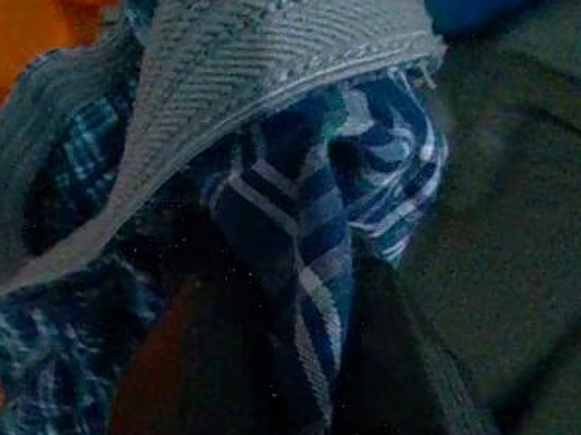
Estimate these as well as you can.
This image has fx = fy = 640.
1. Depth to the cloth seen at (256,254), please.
The camera is 74 millimeters from the cloth seen at (256,254).
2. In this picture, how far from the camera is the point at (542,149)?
Estimated at 548 millimeters.
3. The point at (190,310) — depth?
Roughly 63 millimeters from the viewpoint.
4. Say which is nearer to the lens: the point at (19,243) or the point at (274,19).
The closer one is the point at (274,19).
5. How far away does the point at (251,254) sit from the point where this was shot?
Approximately 75 millimeters.
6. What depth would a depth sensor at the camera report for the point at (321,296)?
Its depth is about 67 millimeters.
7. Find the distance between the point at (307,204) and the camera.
Maybe 69 millimeters.
